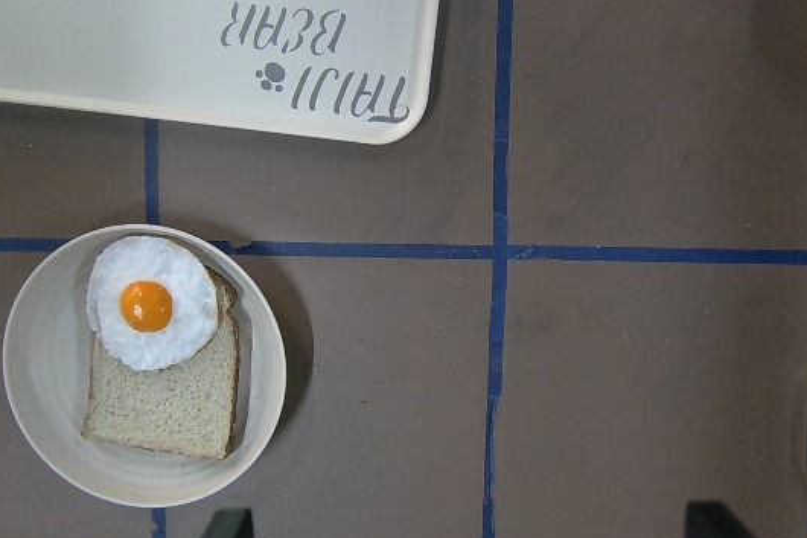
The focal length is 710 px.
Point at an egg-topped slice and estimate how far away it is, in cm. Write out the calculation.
Location: (151, 304)
Opposite edges: (152, 236), (152, 369)
Size in the image = 369 − 236 = 133 px
Real size ≈ 9.1 cm
Distance = focal length × real size ÷ size in the image = 710 × 9.1 ÷ 133 = 48.6 cm
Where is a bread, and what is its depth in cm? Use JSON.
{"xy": [174, 409], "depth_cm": 49.6}
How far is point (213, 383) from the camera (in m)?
0.493
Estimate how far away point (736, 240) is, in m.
0.479
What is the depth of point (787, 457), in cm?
49.4
